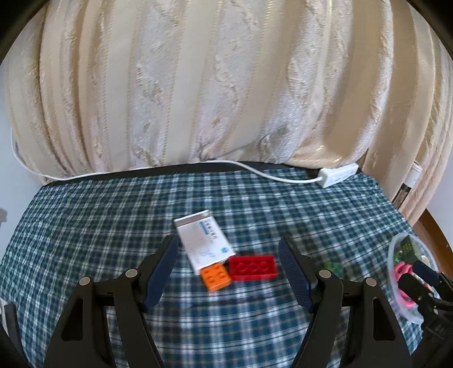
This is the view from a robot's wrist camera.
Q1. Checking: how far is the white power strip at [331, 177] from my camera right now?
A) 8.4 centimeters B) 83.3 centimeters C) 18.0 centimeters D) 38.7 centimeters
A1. D)

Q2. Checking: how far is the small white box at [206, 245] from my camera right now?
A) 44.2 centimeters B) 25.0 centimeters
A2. B)

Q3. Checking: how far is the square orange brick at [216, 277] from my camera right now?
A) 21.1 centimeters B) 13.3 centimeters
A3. A)

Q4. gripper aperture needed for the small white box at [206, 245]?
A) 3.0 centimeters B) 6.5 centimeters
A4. B)

